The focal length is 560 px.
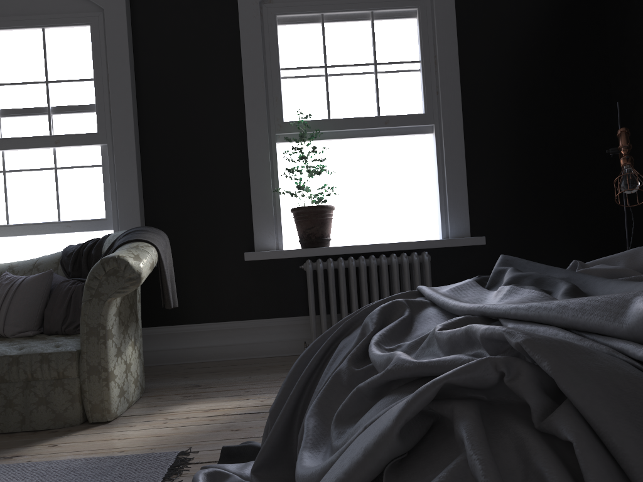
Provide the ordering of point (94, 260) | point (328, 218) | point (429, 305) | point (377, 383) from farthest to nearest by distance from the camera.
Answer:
point (328, 218) > point (94, 260) > point (429, 305) > point (377, 383)

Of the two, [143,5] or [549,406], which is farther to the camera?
[143,5]

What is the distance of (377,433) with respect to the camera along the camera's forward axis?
910mm

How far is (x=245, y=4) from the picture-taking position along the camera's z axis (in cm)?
468

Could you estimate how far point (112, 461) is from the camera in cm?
249

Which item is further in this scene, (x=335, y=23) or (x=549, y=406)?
(x=335, y=23)

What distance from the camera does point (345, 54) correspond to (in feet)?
15.7

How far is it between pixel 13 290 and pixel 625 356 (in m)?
3.79

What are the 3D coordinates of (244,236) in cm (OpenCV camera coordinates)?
(-67, -13, 482)

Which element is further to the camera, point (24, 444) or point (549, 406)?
point (24, 444)

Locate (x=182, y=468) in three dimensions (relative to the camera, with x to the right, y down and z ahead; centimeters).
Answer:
(-59, 92, 236)

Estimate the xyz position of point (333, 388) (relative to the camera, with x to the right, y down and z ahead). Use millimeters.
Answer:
(31, 367, 1502)

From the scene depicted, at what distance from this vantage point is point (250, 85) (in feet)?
15.4

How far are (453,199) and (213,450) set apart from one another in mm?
3046

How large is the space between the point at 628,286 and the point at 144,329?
4.07 m

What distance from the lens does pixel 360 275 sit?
4.58 meters

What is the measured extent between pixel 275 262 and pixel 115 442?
2312mm

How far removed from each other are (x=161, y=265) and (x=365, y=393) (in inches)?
99.7

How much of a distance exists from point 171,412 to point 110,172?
2.31m

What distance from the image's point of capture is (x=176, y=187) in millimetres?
4797

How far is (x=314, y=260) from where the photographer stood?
484 centimetres

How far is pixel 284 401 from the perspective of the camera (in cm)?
217

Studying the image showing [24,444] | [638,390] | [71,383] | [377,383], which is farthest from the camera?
[71,383]
